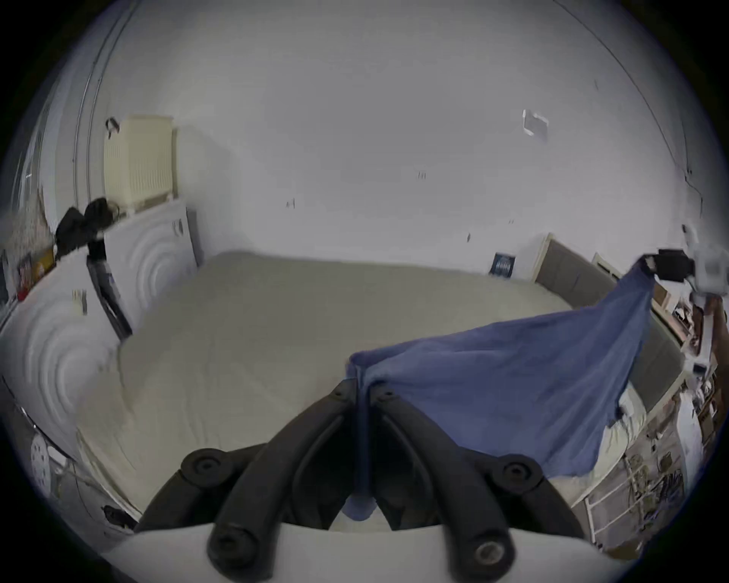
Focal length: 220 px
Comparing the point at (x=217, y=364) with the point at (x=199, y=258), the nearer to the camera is the point at (x=217, y=364).
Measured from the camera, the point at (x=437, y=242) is 112 centimetres away.
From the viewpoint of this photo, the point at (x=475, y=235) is 110 centimetres away.
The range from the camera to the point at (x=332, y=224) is 106 centimetres.
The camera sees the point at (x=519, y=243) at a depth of 111 centimetres.
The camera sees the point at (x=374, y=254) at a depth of 114 centimetres.
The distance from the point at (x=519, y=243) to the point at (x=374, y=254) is 94 centimetres.
